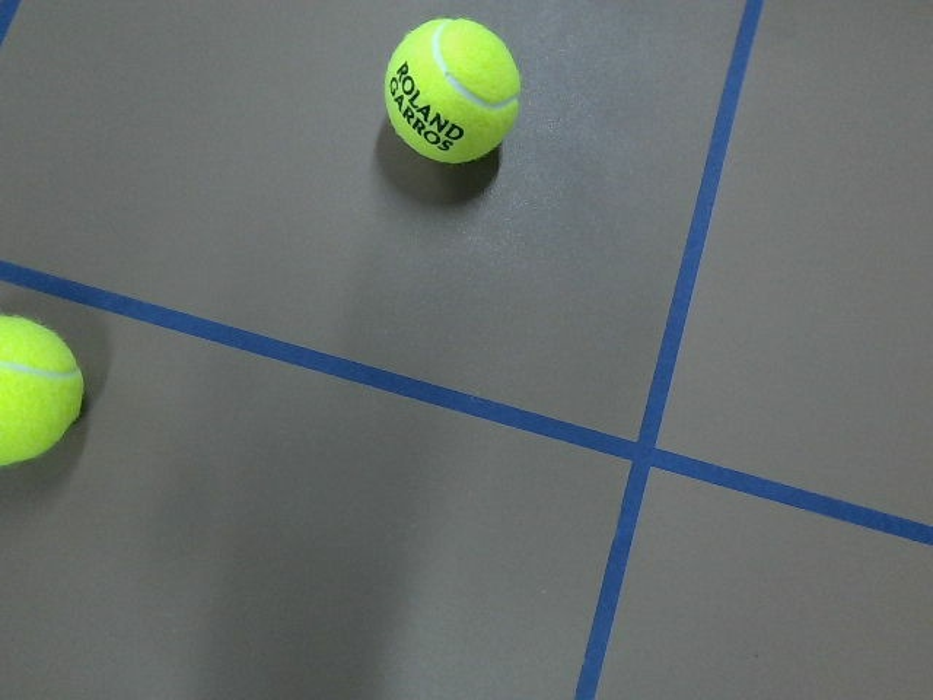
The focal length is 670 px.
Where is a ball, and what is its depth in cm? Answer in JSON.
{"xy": [452, 73], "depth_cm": 31.2}
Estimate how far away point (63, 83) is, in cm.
36.4
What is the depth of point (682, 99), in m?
0.387
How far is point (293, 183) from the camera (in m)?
0.366
